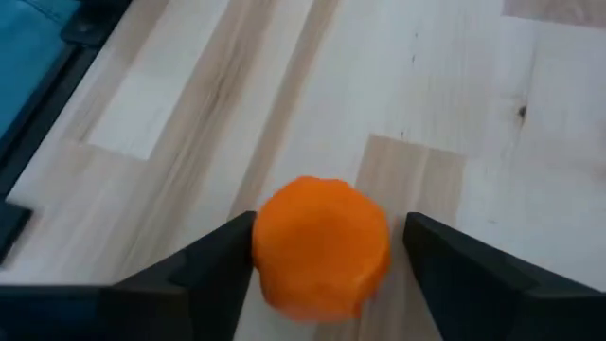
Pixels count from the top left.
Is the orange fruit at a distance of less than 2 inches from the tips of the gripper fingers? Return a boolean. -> true
